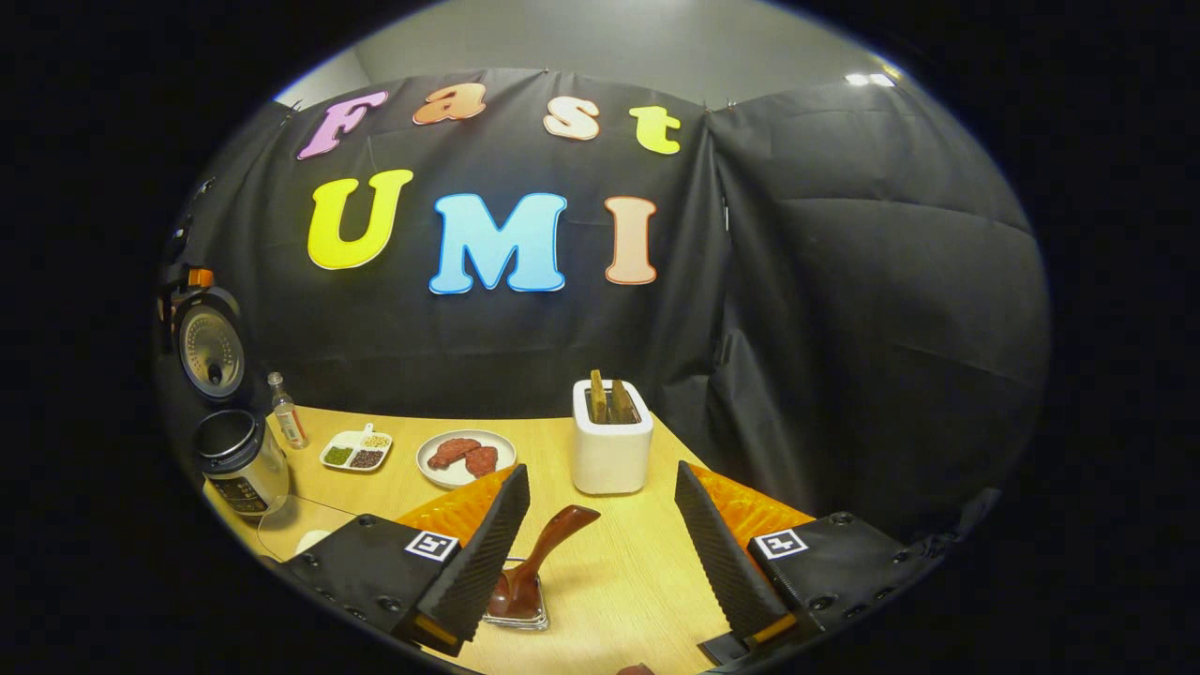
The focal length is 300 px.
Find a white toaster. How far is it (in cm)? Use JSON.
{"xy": [611, 452], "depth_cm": 41.4}
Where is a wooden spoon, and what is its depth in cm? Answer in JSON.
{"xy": [553, 539], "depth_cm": 19.8}
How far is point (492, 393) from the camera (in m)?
0.791
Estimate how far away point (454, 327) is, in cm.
72.2
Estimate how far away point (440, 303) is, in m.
0.696
